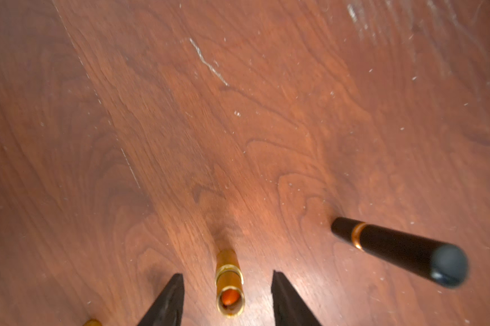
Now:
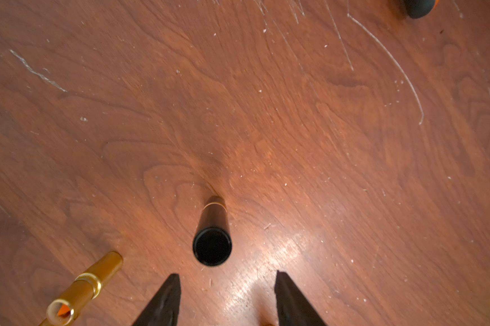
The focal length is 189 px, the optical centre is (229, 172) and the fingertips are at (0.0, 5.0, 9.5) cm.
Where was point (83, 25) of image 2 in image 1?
[258, 35]
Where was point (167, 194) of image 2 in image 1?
[296, 204]
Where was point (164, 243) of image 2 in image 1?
[282, 253]
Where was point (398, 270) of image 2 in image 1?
out of view
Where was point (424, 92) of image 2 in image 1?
out of view
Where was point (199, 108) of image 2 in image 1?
[344, 130]
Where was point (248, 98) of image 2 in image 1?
[390, 133]
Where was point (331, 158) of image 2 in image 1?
[458, 208]
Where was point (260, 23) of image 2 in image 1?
[411, 71]
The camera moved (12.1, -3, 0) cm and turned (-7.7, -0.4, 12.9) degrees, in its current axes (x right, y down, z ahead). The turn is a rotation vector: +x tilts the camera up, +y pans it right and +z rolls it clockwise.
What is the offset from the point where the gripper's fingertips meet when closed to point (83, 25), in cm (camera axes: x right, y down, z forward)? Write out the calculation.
Same point in image 1: (258, 35)
Lens distortion: small
Without the rotation = (258, 35) rotated by (7.7, 0.4, -12.9) degrees = (225, -12)
Disparity in x = 225 - 83 = 142 px
Pixels from centre = 225 - 229 = -4 px
Depth = (focal length * move right - pixels from centre * move ahead) / disparity = (189 * 12.1 - (-4) * 0) / 142 = (2286.9 - 0) / 142 = 2286.9 / 142 = 16.1 cm
Right of the camera ~ -12.5 cm
Down from the camera ~ -11.7 cm
From the fingertips = (right, down, depth) - fingertips = (-12.5, -11.7, 16.1) - (0.0, 5.0, 9.5) = (-12.5, -16.7, 6.6) cm
If I closed now, would that point be between the fingertips? no
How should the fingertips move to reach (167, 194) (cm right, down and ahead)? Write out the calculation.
Same point in image 1: (296, 204)
Lens distortion: small
Without the rotation = (296, 204) rotated by (7.7, 0.4, -12.9) degrees = (300, 163)
Disparity in x = 300 - 167 = 133 px
Pixels from centre = 300 - 229 = 71 px
Depth = (focal length * move right - pixels from centre * move ahead) / disparity = (189 * 12.1 - 71 * 0) / 133 = (2286.9 - 0) / 133 = 2286.9 / 133 = 17.2 cm
Right of the camera = (x - centre x) * depth / focal length = (167 - 229) * 17.2 / 189 = -5.6 cm
Down from the camera = (y - centre y) * depth / focal length = (194 - 172) * 17.2 / 189 = 2.0 cm
From the fingertips = (right, down, depth) - fingertips = (-5.6, 2.0, 17.2) - (0.0, 5.0, 9.5) = (-5.6, -3.0, 7.7) cm
If I closed now, would that point be between the fingertips? no
